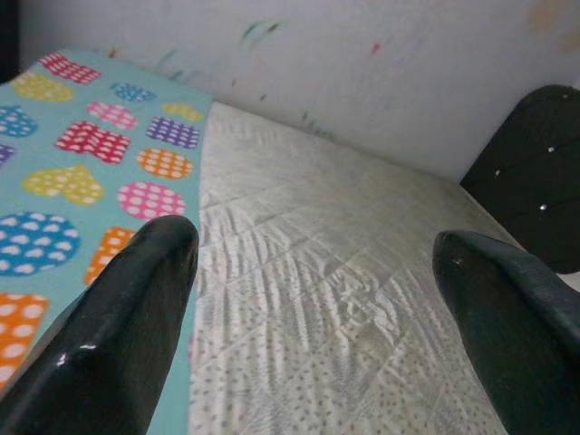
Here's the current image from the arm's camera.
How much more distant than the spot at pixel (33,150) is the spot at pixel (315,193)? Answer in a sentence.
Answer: It's 35.4 cm deeper.
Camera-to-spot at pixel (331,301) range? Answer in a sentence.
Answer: I'd say 69.3 cm.
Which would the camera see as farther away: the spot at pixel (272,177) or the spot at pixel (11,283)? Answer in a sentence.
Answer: The spot at pixel (272,177) is the farther one.
